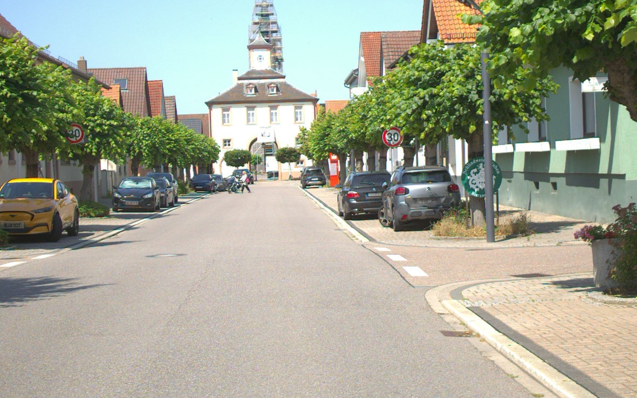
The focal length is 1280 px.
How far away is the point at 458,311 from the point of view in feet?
47.8

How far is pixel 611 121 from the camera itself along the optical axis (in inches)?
1168

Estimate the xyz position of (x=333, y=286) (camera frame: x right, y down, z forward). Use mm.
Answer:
(193, 1142, 16884)

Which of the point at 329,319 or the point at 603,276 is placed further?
the point at 603,276

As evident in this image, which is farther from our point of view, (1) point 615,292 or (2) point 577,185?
(2) point 577,185

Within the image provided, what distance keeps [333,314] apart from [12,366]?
174 inches

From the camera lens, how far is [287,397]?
873 centimetres

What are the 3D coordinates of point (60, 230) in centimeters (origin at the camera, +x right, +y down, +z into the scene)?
(-639, 78, 3163)

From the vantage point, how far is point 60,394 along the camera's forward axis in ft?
29.2

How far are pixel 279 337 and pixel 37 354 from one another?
7.42 feet

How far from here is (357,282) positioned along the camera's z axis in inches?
686

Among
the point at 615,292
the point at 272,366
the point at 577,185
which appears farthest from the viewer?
the point at 577,185

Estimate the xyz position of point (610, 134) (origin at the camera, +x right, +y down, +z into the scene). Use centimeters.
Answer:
(677, -149, 2974)

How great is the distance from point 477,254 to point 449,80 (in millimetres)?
6377

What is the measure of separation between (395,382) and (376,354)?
1.43 m

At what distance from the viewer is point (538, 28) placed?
45.8 ft

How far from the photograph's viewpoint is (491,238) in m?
27.6

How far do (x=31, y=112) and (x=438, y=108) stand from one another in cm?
890

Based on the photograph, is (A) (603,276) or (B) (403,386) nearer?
(B) (403,386)

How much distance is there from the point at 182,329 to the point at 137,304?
2.74 m

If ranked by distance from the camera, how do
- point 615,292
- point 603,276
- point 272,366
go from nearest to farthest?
point 272,366
point 615,292
point 603,276

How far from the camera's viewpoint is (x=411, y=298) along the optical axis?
15.5 m

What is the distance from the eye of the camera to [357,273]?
18.7 m
